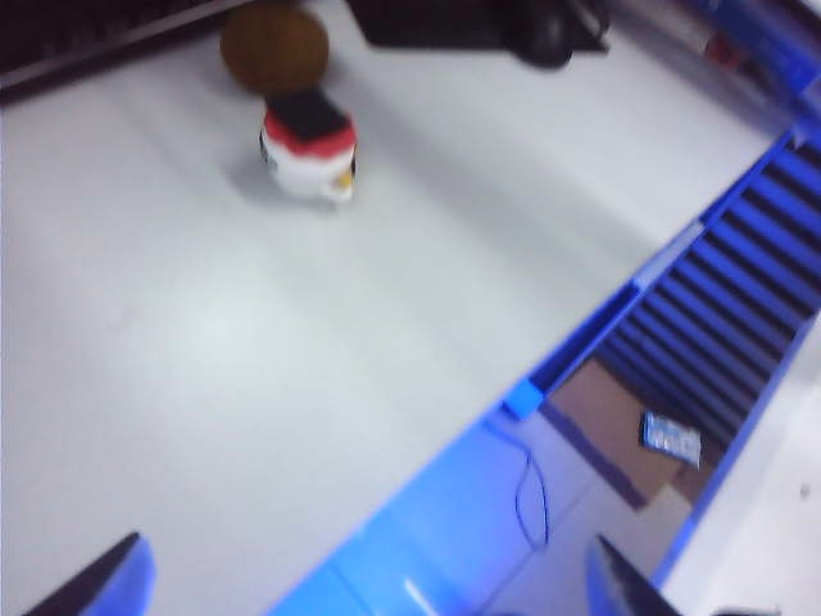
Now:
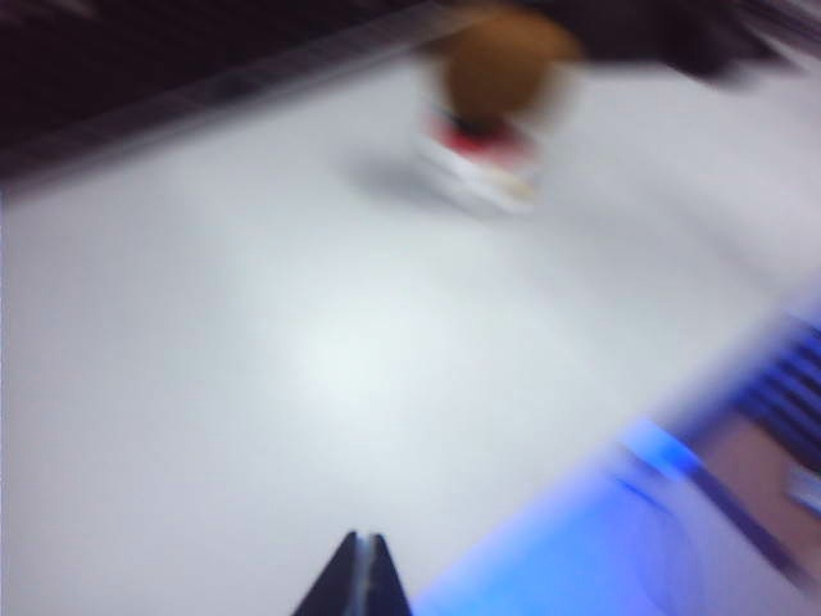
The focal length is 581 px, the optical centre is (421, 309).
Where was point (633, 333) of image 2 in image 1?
[474, 332]
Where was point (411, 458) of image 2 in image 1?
[264, 467]
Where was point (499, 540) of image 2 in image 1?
[345, 536]
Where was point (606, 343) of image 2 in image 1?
[450, 343]
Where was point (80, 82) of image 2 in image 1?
out of view
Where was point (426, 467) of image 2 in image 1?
[279, 475]
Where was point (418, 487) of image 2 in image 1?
[271, 494]
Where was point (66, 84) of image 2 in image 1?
out of view
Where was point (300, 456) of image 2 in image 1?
[153, 473]
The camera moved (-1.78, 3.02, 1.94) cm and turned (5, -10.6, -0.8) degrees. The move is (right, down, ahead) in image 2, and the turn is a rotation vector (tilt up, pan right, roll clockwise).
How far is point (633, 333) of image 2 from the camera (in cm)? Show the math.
In image 1: (474, 332)
Lens distortion: small
With the camera's turn undone = (474, 332) rotated by (-5, 10.6, 0.8) degrees = (586, 386)
Shift in y = 386 - 333 = 53 px
Pixels from centre = 386 - 309 = 77 px
Depth = (focal length * move down - pixels from centre * move ahead) / shift = (581 * 3.02 - 77 * 1.94) / 53 = (1754.62 - 149.38) / 53 = 1605.24 / 53 = 30.3 cm
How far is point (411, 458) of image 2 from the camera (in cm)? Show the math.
In image 1: (264, 467)
Lens distortion: small
With the camera's turn undone = (264, 467) rotated by (-5, 10.6, 0.8) degrees = (370, 515)
Shift in y = 515 - 458 = 57 px
Pixels from centre = 515 - 309 = 206 px
Depth = (focal length * move down - pixels from centre * move ahead) / shift = (581 * 3.02 - 206 * 1.94) / 57 = (1754.62 - 399.64) / 57 = 1354.98 / 57 = 23.8 cm
